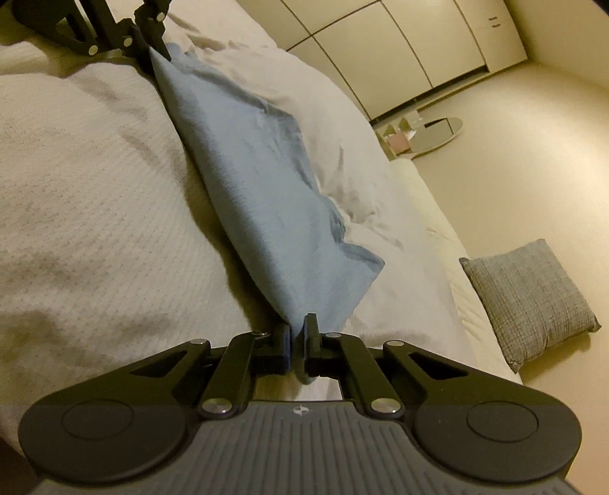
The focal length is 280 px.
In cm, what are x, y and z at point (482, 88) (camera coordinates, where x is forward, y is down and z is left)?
(156.8, -132.3, -142.2)

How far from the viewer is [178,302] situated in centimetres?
10.5

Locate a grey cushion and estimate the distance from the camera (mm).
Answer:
[529,297], 604 mm

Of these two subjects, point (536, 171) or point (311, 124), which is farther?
point (536, 171)

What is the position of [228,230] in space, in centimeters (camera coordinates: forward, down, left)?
(14.8, -1.4, 4.0)

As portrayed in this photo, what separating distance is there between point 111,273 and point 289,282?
92 mm

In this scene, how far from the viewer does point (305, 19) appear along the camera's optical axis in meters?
1.434

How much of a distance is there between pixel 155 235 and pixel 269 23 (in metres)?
2.111

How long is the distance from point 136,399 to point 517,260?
0.977 m

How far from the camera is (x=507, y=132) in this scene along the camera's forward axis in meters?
1.191

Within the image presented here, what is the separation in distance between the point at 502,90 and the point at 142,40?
2326 mm

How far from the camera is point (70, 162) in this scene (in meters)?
0.080

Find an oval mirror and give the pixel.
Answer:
(437, 133)

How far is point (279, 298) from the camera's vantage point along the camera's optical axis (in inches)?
5.59

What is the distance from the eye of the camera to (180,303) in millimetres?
106

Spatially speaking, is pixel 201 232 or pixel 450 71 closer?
pixel 201 232

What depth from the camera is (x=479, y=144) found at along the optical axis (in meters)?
1.280

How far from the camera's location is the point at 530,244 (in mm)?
719

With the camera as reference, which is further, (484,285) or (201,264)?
(484,285)
